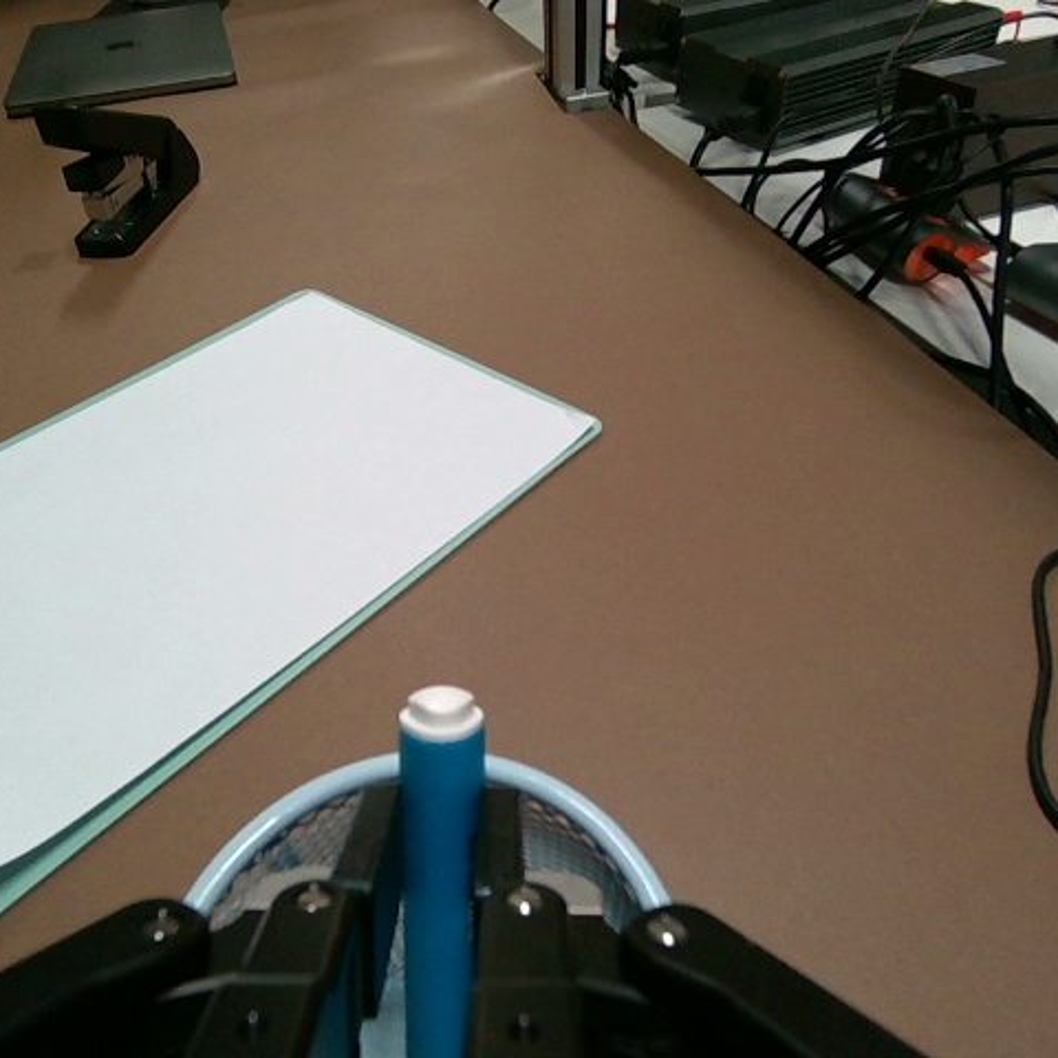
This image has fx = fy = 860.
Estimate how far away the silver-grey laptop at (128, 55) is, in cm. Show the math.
Physical span ~ 21.6 cm
Endpoints: (15, 72), (229, 40)
Span in pixels = sqrt((229 - 15)**2 + (72 - 40)**2) = 216 px
Depth = focal length * physical span / span in pixels = 860 * 21.6 / 216 = 86.0 cm
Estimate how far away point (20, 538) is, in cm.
35.9
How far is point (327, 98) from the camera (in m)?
0.781
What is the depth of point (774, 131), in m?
0.615
